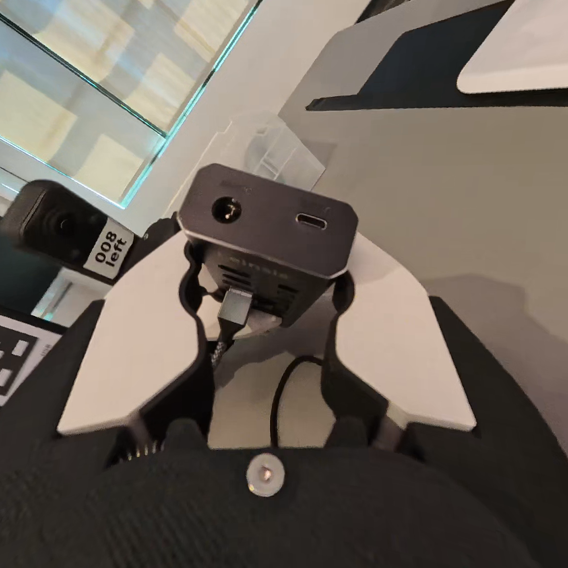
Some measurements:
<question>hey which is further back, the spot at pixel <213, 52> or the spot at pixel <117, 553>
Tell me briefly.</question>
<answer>The spot at pixel <213, 52>, by depth.</answer>
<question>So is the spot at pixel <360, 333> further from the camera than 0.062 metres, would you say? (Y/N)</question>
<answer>Y</answer>
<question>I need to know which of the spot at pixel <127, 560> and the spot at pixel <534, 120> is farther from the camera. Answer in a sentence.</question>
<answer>The spot at pixel <534, 120>, it's more distant.</answer>
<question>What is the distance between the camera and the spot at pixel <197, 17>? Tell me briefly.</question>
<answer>About 2.216 metres from the camera.</answer>
